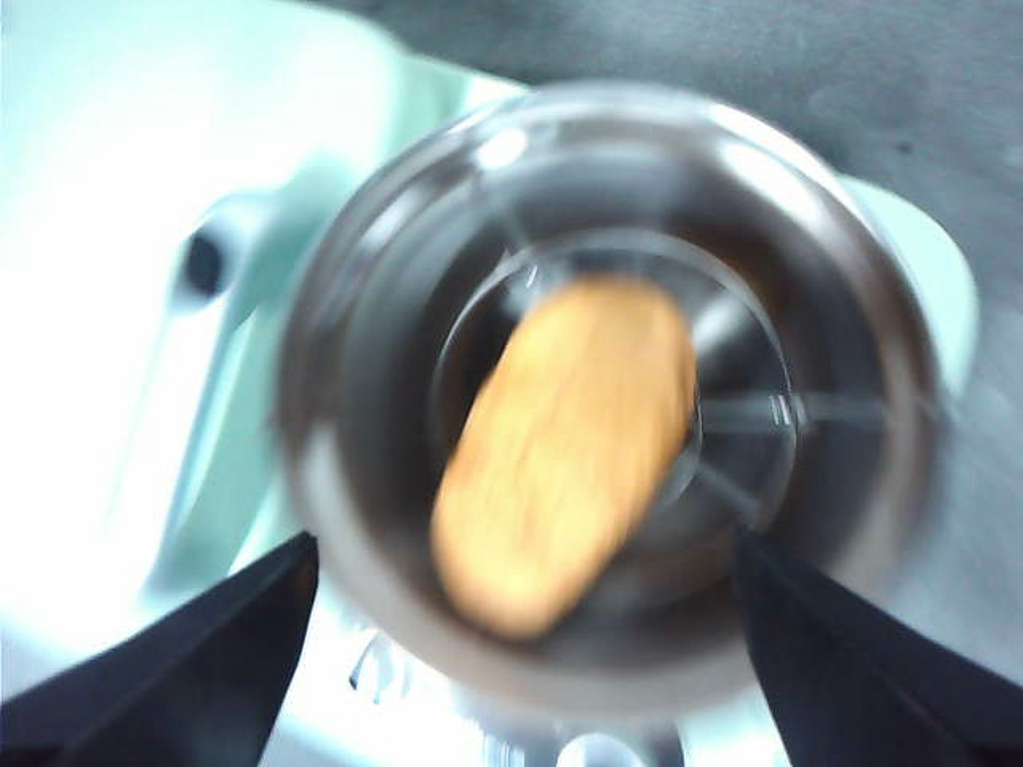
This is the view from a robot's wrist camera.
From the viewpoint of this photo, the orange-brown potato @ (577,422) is 17.4 cm away.
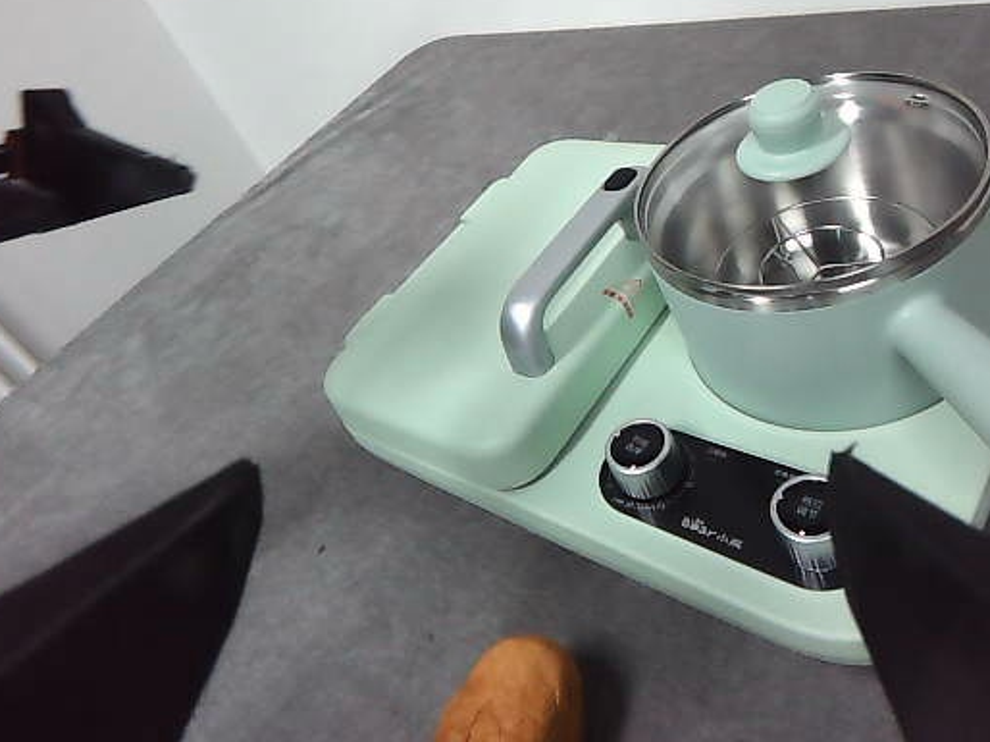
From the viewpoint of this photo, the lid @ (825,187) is 38.5 cm away.
